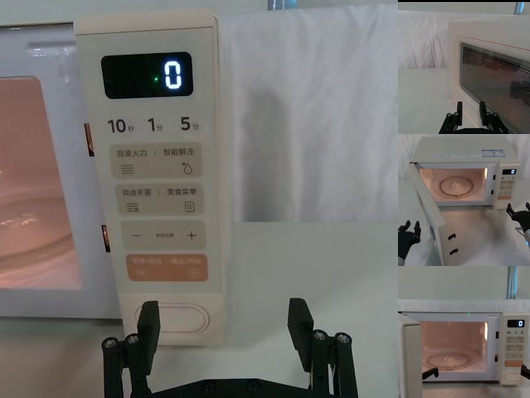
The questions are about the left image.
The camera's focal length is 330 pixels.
Camera distance of the control panel @ [161, 167]? Use a full sentence.

The distance between the lens and the control panel @ [161, 167] is 8.2 inches.

Checking: how far is the control panel @ [161, 167] from the button @ [177, 318]? Use a full sentence.

Going straight from the control panel @ [161, 167] to the button @ [177, 318] covers 4.8 inches.

Camera-to-point [389, 236] range? Use a full sentence.

Seen from the camera, point [389, 236] lies at a depth of 17.3 inches.

camera to the button @ [177, 318] distance pls
Use a full sentence.

The estimated depth of the button @ [177, 318] from the camera is 9.9 inches.

What's the camera's distance to point [251, 51]? Use a full sentence.

The camera is separated from point [251, 51] by 19.3 inches.

Please tell me the depth of point [267, 98] as seen from the camera. Use a full sentence.

The depth at point [267, 98] is 20.1 inches.

